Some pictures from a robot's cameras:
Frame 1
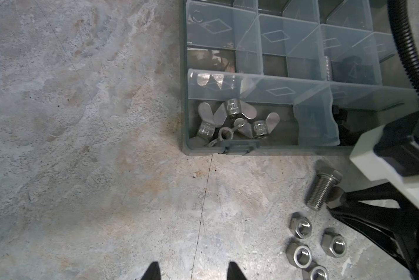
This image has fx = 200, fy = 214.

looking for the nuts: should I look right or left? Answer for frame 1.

right

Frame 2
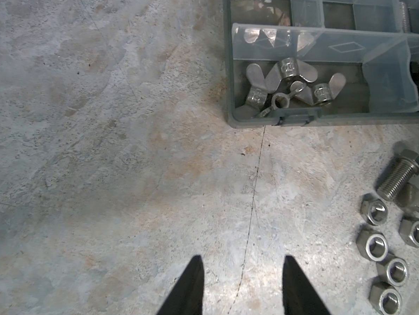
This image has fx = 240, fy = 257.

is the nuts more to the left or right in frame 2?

right

